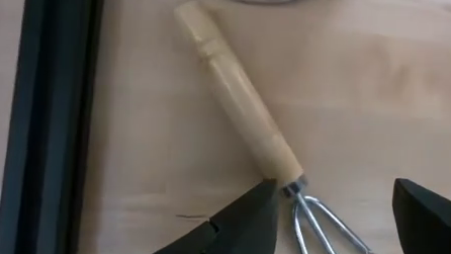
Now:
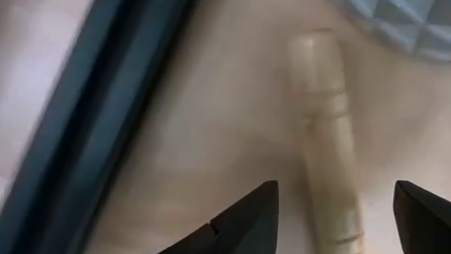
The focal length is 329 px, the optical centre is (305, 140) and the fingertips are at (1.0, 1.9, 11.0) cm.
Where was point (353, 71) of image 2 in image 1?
[231, 26]
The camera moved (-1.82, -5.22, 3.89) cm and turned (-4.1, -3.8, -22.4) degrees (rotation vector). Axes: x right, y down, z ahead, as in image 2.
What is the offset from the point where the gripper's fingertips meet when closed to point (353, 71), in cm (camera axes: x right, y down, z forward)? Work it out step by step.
Same point in image 1: (231, 26)
Lens distortion: small
Without the rotation = (231, 26) rotated by (4.1, 3.8, 22.4) degrees = (306, -16)
Disparity in y = -16 - 71 = -87 px
Pixels from centre = -16 - 140 = -156 px
Depth = (focal length * move down - pixels from centre * move ahead) / disparity = (329 * (-5.22) - (-156) * 3.89) / (-87) = (-1717.38 - (-606.84)) / (-87) = -1110.54 / (-87) = 12.8 cm
Right of the camera = (x - centre x) * depth / focal length = (353 - 305) * 12.8 / 329 = 1.9 cm
Down from the camera = (y - centre y) * depth / focal length = (71 - 140) * 12.8 / 329 = -2.7 cm
From the fingertips = (right, down, depth) - fingertips = (1.9, -2.7, 12.8) - (1.0, 1.9, 11.0) = (0.9, -4.6, 1.8) cm
Is that point where the fingertips would close? no
